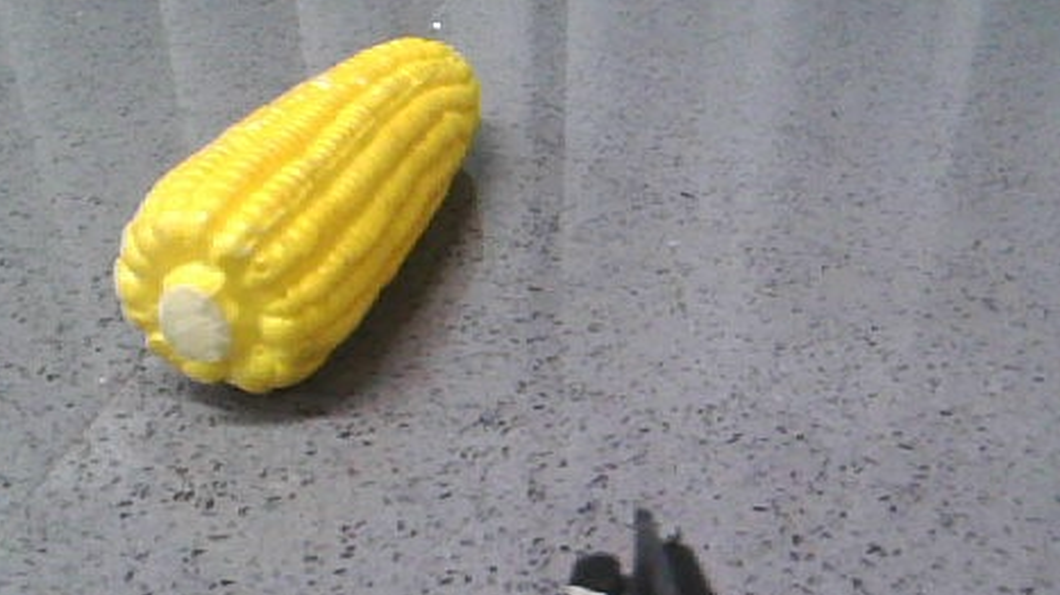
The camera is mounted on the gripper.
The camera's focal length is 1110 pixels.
Judging by the image, how wide do you think the corn at x=259, y=248 is? [millimetres]
approximately 50 mm

How far is the corn at x=259, y=248 from where the picture was taken? [millimetres]
approximately 224 mm

